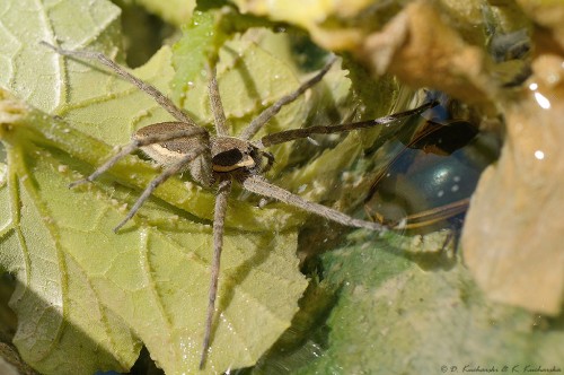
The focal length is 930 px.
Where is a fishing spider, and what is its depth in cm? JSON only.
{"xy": [220, 157], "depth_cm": 11.1}
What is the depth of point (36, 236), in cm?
10.3
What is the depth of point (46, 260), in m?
0.104
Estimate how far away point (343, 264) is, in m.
0.104
